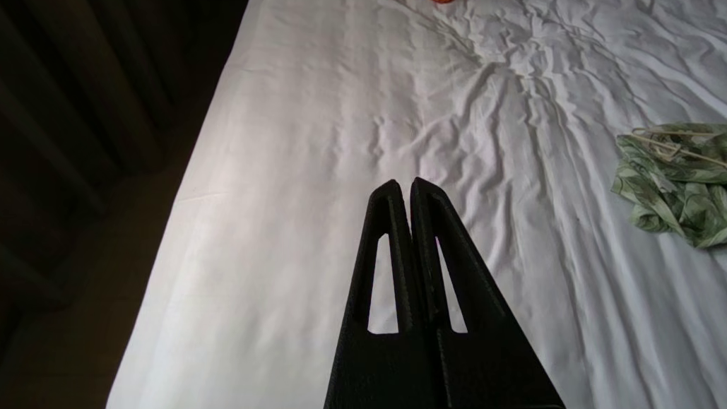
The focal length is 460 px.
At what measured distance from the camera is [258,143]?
711 millimetres

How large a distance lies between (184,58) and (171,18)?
0.152m

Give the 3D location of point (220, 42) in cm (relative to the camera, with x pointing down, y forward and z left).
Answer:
(-67.9, 190.8, 60.1)

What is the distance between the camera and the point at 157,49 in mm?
1543

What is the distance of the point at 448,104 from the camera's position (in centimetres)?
76.9

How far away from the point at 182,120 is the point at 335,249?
4.476 ft

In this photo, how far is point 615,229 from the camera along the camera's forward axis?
2.000 feet

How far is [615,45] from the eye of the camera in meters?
0.851

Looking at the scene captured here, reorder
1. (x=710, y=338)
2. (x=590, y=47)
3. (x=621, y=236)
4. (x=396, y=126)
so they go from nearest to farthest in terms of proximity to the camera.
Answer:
(x=710, y=338)
(x=621, y=236)
(x=396, y=126)
(x=590, y=47)

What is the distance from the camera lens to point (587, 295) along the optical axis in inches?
21.75

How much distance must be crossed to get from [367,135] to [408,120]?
0.077 meters

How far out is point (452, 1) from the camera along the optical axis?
963 millimetres

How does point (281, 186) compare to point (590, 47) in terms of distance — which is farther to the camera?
point (590, 47)

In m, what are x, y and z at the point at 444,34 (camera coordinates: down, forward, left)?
(-0.333, 0.892, -0.158)

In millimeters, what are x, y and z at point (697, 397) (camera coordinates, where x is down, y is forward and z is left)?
(209, 478, -362)

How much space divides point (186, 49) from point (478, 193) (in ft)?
4.929

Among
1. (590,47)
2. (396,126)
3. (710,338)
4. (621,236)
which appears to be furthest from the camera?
(590,47)

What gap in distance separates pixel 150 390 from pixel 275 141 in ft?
1.280

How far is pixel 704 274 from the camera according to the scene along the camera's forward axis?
1.850 ft

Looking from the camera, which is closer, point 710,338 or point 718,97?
point 710,338

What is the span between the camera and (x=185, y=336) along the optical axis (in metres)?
0.515

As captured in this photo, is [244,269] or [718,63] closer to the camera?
[244,269]

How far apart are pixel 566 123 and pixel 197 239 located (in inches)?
23.43
